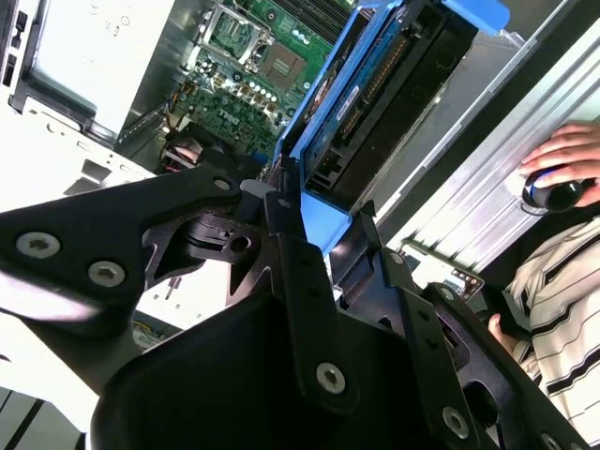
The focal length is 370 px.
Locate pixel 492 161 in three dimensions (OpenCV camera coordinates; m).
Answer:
(0.262, -0.083, 0.498)

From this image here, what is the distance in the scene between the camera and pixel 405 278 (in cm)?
11.6

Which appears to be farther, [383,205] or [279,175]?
[383,205]

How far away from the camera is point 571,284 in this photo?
68.6 cm

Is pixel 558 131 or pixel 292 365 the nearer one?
pixel 292 365

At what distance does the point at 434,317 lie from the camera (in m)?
0.096

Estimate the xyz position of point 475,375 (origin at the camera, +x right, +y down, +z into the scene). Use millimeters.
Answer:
(48, 41, 100)

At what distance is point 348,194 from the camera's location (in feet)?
0.500

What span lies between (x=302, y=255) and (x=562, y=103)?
515 millimetres

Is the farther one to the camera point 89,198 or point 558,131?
point 558,131

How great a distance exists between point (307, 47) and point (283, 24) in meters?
0.035

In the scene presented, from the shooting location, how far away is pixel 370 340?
0.281ft

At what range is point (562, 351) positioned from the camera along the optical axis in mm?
678

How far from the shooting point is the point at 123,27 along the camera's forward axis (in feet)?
0.906

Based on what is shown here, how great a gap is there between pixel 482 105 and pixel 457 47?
0.195 meters

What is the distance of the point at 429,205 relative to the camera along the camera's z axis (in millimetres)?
533

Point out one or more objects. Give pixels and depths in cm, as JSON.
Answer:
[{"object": "disk", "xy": [375, 94], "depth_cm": 13.6}]

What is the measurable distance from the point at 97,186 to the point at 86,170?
0.170ft
